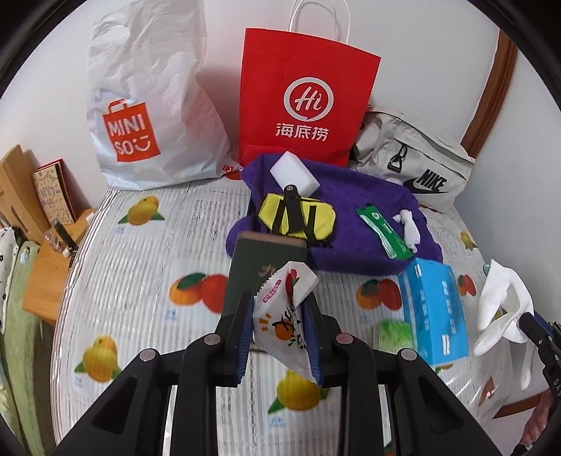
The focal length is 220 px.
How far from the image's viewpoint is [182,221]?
12.17 inches

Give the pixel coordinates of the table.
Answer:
[140,281]

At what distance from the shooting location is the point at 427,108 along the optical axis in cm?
40.2

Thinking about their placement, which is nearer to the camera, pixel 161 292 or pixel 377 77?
pixel 161 292

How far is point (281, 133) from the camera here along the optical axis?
0.356m

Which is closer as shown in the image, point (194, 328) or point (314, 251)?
point (194, 328)

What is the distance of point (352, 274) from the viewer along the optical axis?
301mm

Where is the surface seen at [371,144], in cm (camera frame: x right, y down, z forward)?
(19.8, -21.0, 38.9)

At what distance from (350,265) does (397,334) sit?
11.6cm

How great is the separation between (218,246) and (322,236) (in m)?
0.145

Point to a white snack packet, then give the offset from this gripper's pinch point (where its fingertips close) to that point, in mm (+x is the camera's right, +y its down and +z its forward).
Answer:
(288, 316), offset (6, 5, -18)

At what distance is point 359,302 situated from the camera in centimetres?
27.5

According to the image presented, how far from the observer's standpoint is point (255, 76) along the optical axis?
0.262 meters

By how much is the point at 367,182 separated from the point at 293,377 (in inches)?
15.01

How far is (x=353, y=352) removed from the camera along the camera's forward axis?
69mm

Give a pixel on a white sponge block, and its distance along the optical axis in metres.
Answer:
(295, 174), 0.340 metres

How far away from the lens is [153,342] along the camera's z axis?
0.204m

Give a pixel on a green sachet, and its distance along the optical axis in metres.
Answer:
(382,232), 0.346 metres

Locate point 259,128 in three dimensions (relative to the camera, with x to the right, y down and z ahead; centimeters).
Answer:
(-3.2, -20.6, 34.5)

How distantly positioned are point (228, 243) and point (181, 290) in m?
0.087
